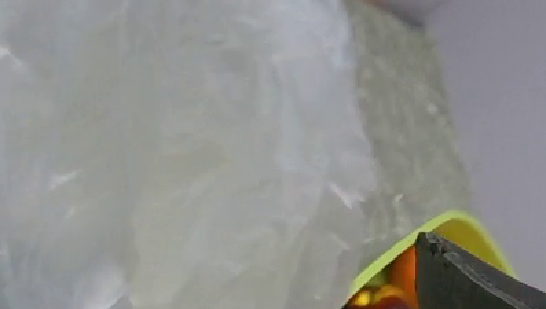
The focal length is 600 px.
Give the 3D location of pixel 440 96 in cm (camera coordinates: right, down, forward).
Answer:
(22.9, -7.9, 82.6)

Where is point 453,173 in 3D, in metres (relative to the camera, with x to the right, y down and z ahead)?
(0.229, 0.025, 0.765)

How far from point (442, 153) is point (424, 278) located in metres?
0.652

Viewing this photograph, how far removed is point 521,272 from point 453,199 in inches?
4.53

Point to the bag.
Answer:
[50,190]

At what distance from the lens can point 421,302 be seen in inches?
5.61

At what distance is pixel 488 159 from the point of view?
2.530 feet

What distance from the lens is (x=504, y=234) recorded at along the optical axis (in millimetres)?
729

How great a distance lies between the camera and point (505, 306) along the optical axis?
3.75 inches

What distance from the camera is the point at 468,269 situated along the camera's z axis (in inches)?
4.48

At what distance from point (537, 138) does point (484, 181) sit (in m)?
0.084

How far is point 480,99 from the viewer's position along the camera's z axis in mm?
799

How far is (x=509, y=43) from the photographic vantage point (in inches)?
30.99

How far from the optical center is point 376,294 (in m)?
0.503
